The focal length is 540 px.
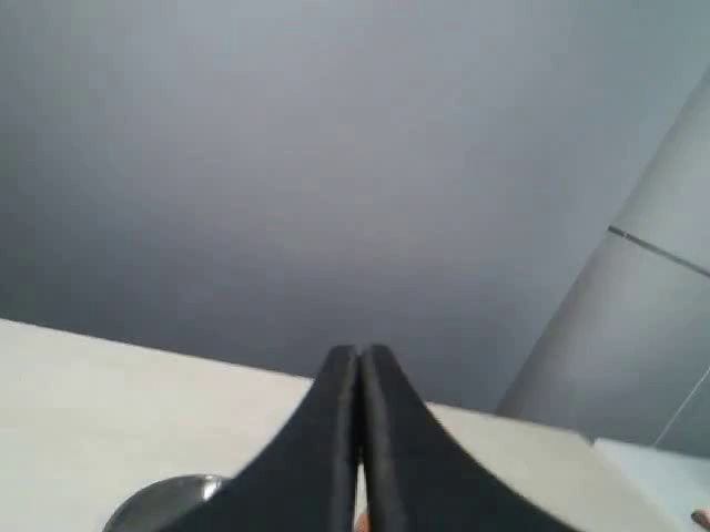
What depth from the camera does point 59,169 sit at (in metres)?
0.870

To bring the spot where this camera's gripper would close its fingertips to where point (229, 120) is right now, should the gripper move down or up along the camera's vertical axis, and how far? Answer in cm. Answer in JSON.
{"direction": "up", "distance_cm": 23.3}

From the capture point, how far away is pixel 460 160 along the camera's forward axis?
3.456 feet

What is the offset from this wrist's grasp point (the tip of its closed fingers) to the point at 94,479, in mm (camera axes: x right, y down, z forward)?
(-233, 182, 376)

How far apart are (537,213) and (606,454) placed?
0.480m

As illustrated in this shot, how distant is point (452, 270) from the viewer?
3.736 ft

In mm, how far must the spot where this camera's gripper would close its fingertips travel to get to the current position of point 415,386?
1143

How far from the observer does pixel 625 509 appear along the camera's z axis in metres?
0.857

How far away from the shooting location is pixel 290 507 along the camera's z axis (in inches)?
2.44

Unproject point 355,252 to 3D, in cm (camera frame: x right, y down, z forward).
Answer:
(0.6, 2.2, 105.9)

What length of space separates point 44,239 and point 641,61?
1139 mm

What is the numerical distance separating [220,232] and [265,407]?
368mm

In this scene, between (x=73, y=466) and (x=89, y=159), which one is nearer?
(x=73, y=466)

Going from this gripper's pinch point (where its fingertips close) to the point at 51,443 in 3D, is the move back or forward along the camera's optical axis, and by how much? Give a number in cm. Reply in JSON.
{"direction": "forward", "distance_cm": 39.2}

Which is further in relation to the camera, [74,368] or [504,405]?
[504,405]

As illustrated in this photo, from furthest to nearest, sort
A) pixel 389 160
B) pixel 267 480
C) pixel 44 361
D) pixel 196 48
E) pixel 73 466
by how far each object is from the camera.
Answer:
pixel 389 160
pixel 196 48
pixel 44 361
pixel 73 466
pixel 267 480

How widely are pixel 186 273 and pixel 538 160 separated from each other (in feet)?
2.350

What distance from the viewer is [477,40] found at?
0.972 meters

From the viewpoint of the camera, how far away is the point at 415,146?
3.339ft

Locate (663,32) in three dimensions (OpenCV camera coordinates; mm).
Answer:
(603, -404, 1067)

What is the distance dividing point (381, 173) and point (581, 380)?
80.7 cm

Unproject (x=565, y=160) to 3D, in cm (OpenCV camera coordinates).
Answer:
(43.3, -16.5, 111.9)

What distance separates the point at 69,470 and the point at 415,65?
2.569 feet

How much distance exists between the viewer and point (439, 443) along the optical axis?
0.078m

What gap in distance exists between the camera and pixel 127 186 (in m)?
0.906

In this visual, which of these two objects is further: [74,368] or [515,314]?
[515,314]

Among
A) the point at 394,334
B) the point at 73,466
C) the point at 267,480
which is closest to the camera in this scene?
the point at 267,480
